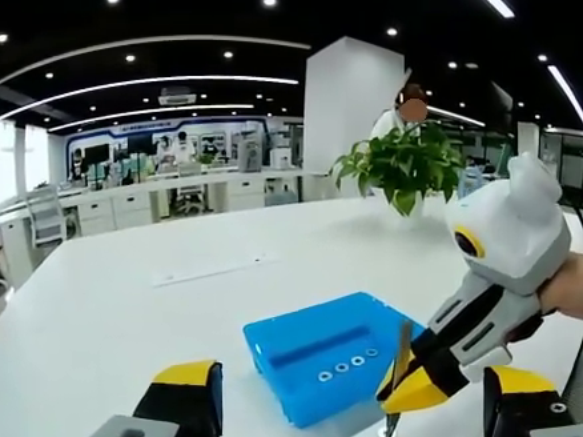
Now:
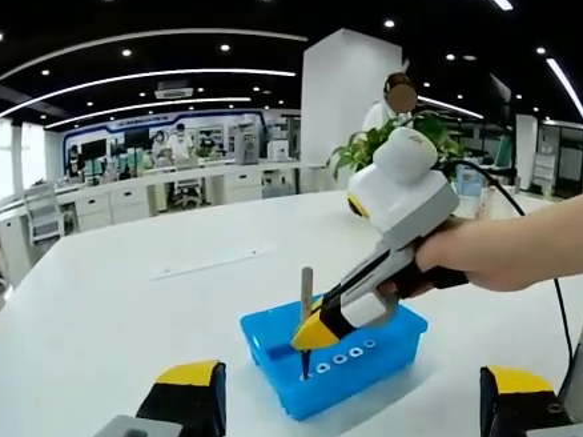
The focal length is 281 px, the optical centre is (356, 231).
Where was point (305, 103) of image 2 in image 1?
[308, 111]
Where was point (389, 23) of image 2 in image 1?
[391, 31]
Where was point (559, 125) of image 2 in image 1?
[561, 133]
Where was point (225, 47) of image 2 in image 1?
[228, 54]
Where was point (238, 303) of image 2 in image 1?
[242, 310]
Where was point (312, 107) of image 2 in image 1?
[314, 115]
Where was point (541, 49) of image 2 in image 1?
[542, 57]
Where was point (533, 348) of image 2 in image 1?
[534, 356]
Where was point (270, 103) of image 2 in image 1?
[273, 110]
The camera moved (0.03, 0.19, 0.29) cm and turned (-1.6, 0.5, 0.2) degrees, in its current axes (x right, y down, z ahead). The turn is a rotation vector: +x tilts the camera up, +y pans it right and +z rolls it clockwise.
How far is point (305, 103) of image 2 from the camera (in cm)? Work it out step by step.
In image 1: (308, 111)
Lens distortion: too large to triangulate
Depth: about 361.9 cm
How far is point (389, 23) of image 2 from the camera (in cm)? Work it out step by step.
In image 1: (391, 31)
Lens distortion: too large to triangulate
Depth: about 282.7 cm
